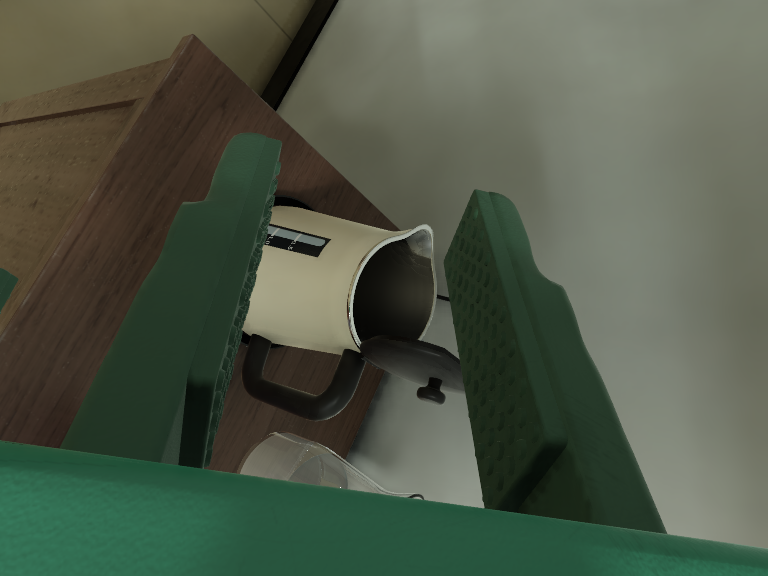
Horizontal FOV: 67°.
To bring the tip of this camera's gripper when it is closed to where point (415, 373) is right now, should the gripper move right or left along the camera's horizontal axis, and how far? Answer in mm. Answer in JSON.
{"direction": "right", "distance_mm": 30}

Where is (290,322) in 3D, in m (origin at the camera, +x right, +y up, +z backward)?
(-0.090, -0.033, -0.560)

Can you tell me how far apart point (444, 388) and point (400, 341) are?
0.272 ft

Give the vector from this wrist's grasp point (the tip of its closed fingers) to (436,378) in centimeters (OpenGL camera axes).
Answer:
(4.6, -10.0, -32.7)

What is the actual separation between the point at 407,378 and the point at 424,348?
0.083 meters

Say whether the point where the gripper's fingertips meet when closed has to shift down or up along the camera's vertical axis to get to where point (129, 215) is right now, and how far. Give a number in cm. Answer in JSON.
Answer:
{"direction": "up", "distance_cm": 4.5}

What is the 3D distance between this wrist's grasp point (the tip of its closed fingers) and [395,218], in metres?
0.899

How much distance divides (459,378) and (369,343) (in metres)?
0.077

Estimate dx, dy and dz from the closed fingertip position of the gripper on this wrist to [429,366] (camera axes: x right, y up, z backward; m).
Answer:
(0.039, -0.087, -0.305)

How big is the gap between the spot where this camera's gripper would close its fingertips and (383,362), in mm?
352

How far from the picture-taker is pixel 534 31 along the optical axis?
1052mm

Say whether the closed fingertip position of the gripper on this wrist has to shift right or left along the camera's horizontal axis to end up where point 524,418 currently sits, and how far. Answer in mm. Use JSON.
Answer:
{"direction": "right", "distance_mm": 24}

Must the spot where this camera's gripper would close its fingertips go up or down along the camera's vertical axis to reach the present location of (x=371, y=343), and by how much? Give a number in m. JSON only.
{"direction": "down", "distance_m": 0.070}

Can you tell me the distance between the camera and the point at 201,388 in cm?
7.1

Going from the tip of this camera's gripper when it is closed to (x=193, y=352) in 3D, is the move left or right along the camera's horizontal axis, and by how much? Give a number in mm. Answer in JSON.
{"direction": "left", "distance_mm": 20}

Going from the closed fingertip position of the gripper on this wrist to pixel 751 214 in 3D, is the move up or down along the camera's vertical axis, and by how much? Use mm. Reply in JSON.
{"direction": "up", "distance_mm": 60}

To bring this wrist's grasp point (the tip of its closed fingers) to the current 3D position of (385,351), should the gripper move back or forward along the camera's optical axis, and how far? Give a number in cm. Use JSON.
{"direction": "forward", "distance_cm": 31.3}

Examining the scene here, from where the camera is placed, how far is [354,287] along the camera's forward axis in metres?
0.502

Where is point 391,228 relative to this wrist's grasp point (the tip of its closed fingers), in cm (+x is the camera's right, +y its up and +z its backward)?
(1.4, 5.9, -68.8)

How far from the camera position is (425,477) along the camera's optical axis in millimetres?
764
